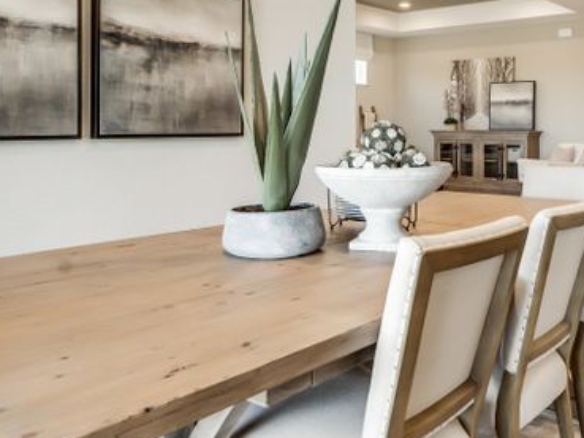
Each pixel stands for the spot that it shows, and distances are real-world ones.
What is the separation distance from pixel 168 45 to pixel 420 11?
6738 millimetres

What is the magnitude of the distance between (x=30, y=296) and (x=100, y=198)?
1485 mm

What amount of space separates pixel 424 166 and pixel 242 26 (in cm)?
193

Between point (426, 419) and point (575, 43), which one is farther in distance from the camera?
point (575, 43)

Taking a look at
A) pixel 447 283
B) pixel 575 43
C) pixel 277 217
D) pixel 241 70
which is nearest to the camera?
pixel 447 283

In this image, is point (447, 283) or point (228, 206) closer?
point (447, 283)

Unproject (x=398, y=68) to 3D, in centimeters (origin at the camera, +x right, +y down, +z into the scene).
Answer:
(169, -237, 966)

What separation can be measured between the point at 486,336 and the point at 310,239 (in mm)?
574

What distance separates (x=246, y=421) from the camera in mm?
1439

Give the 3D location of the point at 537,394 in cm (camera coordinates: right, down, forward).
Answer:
(63, 44, 160)

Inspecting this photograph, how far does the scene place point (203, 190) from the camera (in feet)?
10.6

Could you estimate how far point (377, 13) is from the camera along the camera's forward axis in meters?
8.83

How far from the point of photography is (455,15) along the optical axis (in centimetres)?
853

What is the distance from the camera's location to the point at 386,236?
67.5 inches

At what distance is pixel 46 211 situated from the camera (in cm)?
275

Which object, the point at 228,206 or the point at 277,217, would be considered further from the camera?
the point at 228,206

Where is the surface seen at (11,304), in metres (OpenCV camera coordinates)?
(-0.52, 0.15, 1.39)

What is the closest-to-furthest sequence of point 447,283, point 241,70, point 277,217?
1. point 447,283
2. point 277,217
3. point 241,70

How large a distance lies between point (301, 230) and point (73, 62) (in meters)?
1.50

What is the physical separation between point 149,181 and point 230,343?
205cm

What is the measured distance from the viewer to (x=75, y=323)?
1.25 meters

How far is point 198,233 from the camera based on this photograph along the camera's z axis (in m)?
2.13

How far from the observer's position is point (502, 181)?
322 inches
